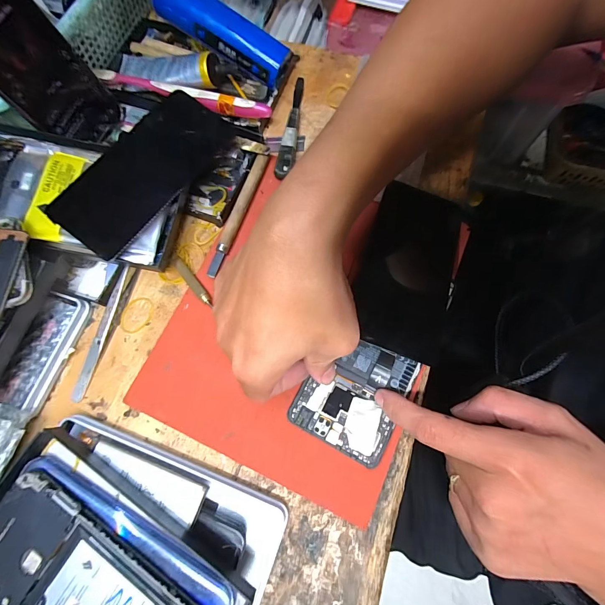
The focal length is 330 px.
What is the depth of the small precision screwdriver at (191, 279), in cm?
28.7
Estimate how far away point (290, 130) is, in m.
0.320
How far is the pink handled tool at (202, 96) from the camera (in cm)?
32.3
